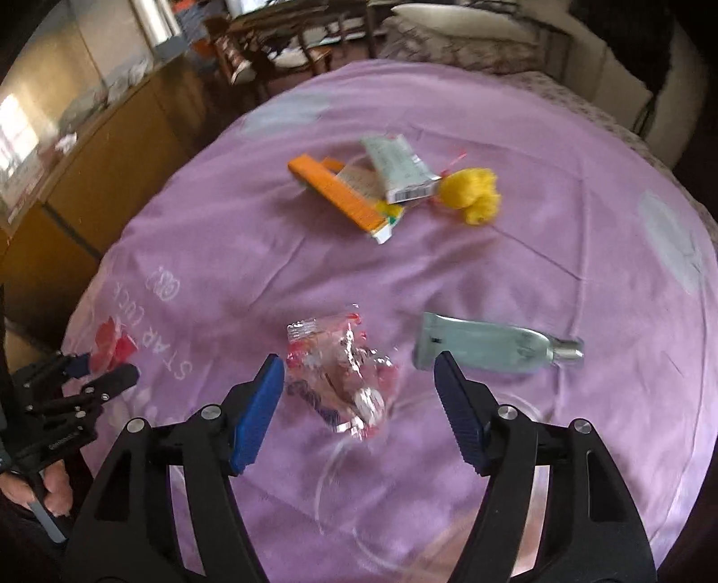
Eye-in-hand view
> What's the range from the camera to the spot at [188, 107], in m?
0.777 m
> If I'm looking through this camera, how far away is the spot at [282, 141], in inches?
12.3 in
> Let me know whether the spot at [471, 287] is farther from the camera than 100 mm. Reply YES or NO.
YES
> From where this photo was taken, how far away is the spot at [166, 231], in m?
0.270 m
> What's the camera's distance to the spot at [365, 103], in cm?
33.8 cm
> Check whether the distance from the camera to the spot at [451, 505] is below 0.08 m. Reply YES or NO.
NO
